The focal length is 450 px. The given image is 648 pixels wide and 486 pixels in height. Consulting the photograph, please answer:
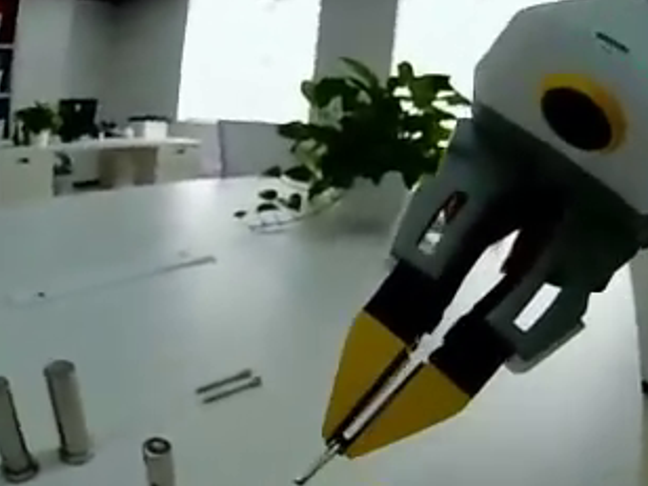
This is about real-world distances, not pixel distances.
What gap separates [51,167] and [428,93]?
2.52 metres

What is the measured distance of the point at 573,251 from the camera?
14.0cm

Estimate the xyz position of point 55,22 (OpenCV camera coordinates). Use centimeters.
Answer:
(-321.1, -290.7, 434.3)

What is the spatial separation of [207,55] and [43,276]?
4.16 m

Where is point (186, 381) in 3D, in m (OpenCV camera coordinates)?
(-0.108, 0.109, 0.328)

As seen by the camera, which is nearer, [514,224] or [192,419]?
[514,224]

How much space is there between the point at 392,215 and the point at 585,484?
2.371ft

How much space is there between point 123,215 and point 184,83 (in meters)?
4.04

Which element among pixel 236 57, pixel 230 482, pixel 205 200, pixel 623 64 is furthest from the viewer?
pixel 236 57

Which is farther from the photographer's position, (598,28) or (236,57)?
(236,57)

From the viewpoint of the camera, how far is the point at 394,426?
140mm

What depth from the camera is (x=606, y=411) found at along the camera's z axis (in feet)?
1.15

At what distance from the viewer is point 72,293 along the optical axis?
1.485ft

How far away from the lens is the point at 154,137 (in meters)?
3.72

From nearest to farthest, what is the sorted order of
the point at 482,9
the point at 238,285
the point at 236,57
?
the point at 238,285
the point at 482,9
the point at 236,57

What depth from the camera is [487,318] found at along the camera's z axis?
14.3cm

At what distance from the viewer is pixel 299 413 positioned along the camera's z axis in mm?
310

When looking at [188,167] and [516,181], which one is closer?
[516,181]

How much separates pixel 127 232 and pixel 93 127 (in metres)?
3.36

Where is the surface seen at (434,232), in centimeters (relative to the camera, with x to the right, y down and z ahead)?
(4.0, -0.4, 16.0)

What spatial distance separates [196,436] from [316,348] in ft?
0.54

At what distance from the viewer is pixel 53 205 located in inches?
34.26

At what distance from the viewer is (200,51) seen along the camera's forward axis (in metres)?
4.15
